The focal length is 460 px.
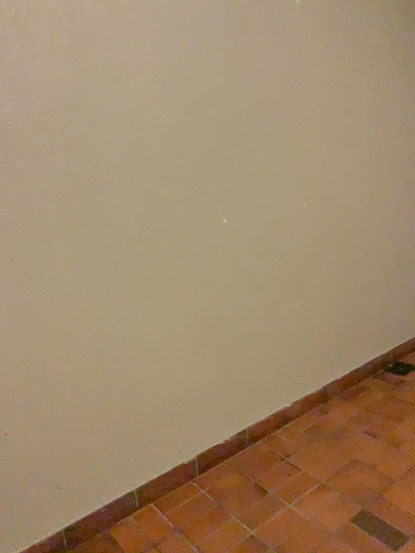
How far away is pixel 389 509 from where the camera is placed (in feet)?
5.73

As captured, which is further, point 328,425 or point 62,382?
point 328,425

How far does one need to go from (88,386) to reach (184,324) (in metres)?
0.45

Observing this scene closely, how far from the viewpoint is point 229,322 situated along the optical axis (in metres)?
2.04

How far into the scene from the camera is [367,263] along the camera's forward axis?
8.51 feet

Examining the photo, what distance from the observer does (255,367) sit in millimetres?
2176

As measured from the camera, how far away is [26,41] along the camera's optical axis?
1364mm

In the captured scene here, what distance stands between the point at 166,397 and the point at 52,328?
592 millimetres

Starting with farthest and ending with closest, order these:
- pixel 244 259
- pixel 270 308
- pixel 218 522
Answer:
pixel 270 308 > pixel 244 259 > pixel 218 522

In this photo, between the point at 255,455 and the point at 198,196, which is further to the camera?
the point at 255,455

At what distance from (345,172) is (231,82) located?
842 millimetres

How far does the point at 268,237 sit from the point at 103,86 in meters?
0.96

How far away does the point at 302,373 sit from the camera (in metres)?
2.40

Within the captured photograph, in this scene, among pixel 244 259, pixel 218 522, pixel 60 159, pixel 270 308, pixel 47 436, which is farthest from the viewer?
pixel 270 308

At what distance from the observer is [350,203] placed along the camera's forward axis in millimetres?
2418

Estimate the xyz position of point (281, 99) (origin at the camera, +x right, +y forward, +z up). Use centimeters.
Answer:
(33, 202, 75)

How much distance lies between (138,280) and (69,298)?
27 cm

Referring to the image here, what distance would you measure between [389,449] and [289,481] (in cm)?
51

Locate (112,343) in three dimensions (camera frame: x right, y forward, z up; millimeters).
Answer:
(-347, 1692, -269)

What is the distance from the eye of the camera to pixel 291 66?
2.03 metres

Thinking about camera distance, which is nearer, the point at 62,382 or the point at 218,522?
the point at 62,382

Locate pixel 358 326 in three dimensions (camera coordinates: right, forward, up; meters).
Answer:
(0.88, 2.65, -0.32)

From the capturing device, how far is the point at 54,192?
4.83ft
